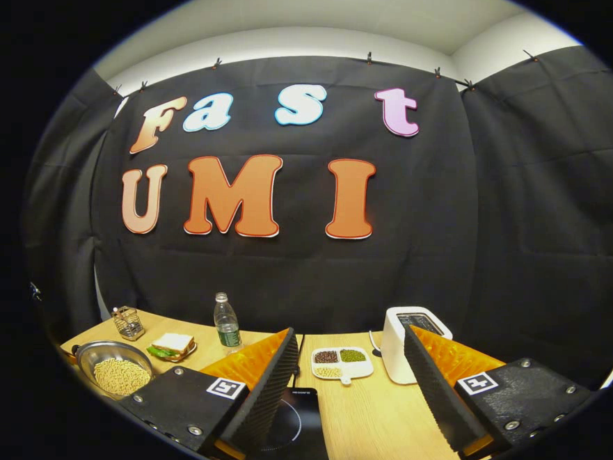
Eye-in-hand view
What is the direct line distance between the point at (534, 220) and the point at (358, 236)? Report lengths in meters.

approx. 0.651 m

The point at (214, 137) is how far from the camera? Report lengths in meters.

approx. 0.745 m

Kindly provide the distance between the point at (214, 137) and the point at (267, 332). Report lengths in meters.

approx. 0.825 m

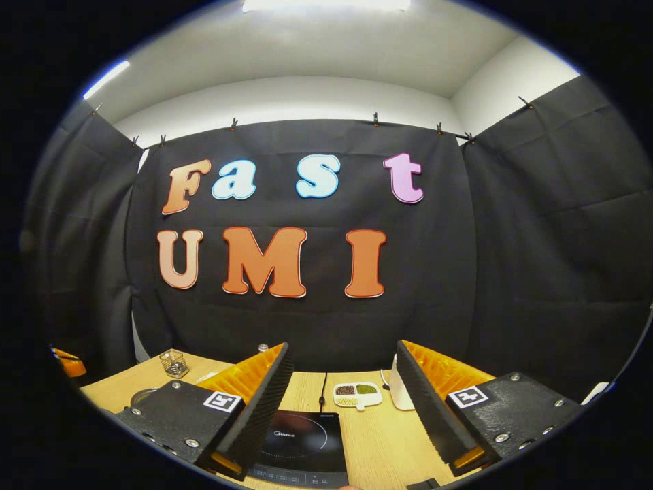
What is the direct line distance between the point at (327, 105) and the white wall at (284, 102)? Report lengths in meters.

approx. 0.258 m

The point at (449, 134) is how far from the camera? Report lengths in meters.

approx. 0.922 m

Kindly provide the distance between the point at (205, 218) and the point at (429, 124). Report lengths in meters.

approx. 1.353 m

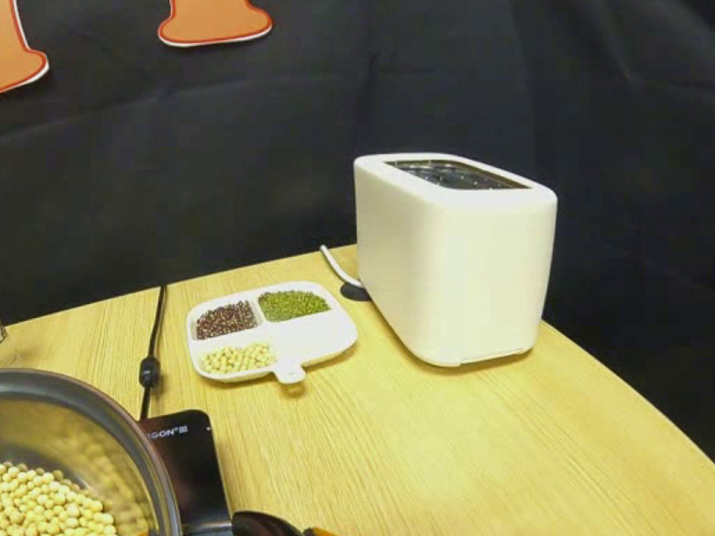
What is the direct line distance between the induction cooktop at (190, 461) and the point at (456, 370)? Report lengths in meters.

approx. 0.239 m

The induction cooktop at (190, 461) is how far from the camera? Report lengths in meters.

approx. 0.206 m

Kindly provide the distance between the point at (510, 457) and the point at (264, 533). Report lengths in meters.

approx. 0.211 m

